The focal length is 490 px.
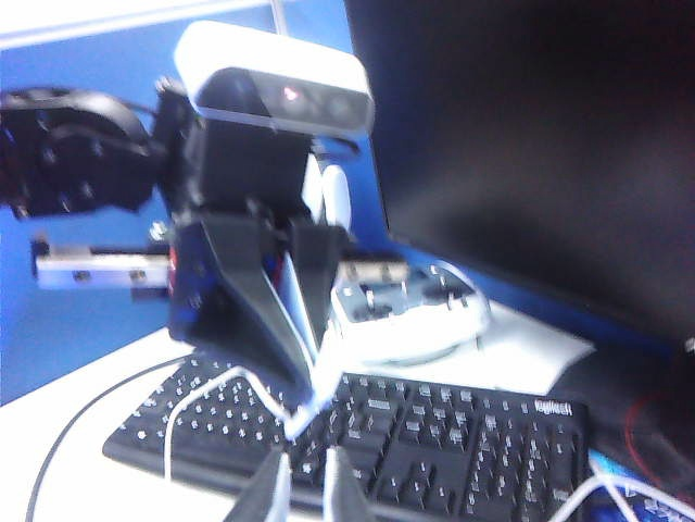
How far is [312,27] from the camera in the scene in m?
0.749

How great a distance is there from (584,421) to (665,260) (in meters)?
0.166

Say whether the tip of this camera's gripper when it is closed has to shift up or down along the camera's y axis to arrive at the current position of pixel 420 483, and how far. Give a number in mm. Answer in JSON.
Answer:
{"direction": "down", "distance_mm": 134}

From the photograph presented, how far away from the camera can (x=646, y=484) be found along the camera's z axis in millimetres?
371

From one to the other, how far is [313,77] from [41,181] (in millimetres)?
163

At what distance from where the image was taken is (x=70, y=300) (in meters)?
0.680

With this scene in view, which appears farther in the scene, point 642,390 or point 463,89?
point 642,390

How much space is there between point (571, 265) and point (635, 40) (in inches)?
6.19

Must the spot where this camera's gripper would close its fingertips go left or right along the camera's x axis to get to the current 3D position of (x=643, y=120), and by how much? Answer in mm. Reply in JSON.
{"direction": "right", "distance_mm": 173}

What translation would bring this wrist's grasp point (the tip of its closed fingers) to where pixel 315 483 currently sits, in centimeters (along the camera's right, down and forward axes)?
(-2.3, 15.0, 32.0)

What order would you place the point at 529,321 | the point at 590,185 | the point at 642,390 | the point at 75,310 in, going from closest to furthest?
the point at 590,185 → the point at 642,390 → the point at 529,321 → the point at 75,310

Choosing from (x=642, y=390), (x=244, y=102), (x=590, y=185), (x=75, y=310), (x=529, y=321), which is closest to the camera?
(x=244, y=102)

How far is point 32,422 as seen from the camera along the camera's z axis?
608 millimetres

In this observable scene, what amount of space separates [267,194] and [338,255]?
4.2 centimetres

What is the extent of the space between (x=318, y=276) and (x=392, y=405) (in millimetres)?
292

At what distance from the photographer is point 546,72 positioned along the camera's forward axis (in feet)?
1.030

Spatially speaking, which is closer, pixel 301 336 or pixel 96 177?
pixel 301 336

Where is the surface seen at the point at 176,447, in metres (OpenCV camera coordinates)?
(-0.169, 0.179, 0.474)

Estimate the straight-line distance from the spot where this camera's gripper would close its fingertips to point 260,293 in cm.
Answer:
9.3

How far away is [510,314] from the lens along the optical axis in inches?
23.56

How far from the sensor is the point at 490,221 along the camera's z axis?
41.0 cm

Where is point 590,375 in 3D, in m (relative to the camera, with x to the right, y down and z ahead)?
(0.229, 0.113, 0.481)

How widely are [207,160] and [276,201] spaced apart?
0.036 m

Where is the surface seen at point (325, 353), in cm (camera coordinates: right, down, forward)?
(-1.0, 3.3, 17.1)

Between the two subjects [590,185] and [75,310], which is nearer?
[590,185]

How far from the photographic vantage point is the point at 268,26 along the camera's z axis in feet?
2.594

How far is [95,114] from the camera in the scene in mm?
253
